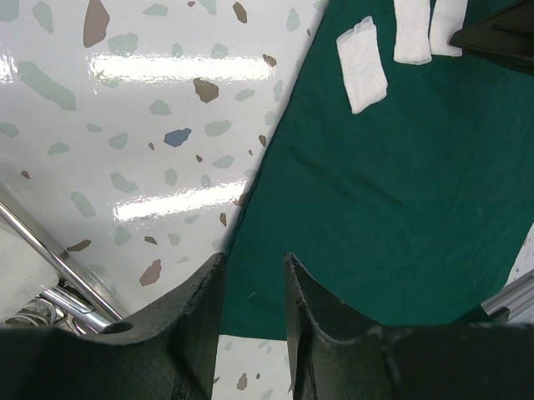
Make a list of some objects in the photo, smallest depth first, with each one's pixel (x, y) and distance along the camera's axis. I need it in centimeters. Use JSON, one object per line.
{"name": "white folded cloth", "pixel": [24, 274], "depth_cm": 18.0}
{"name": "metal rack", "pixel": [80, 304], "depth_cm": 20.9}
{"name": "white folded cloth", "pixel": [365, 80], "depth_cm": 29.3}
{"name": "white folded cloth", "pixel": [412, 45], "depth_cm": 31.2}
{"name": "dark green cloth", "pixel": [416, 207], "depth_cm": 39.2}

